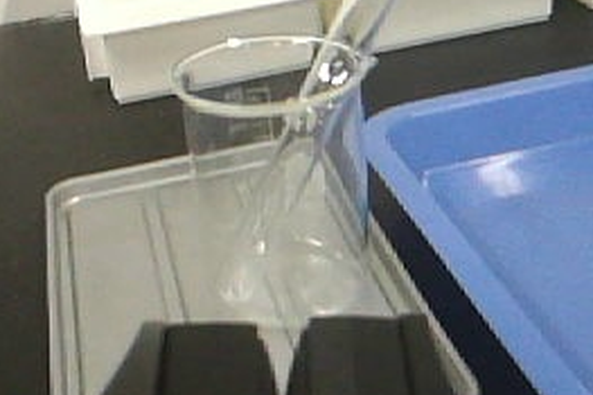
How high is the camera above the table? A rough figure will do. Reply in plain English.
It's 26 cm up.
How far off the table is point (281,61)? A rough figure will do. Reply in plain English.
Its height is 9 cm.
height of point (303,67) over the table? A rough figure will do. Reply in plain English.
Its height is 9 cm.
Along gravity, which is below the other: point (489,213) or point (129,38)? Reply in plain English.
Point (489,213) is lower.
